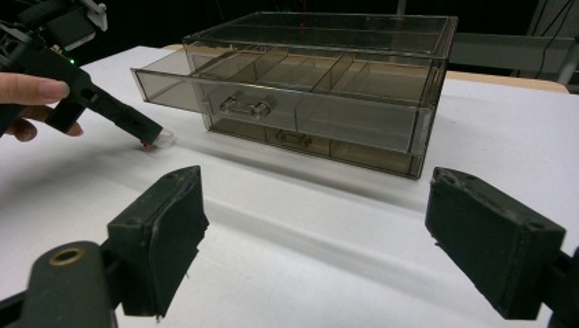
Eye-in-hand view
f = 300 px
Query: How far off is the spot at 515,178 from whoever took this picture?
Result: 24.6 cm
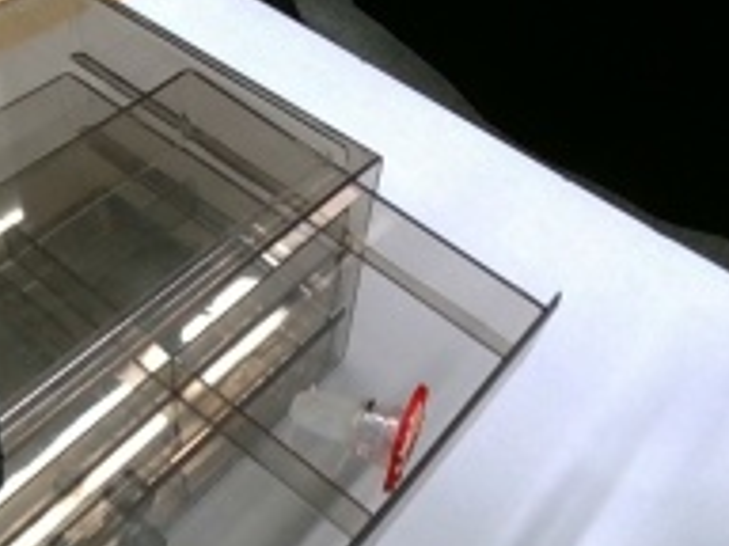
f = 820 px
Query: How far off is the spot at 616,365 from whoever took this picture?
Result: 33.0 cm
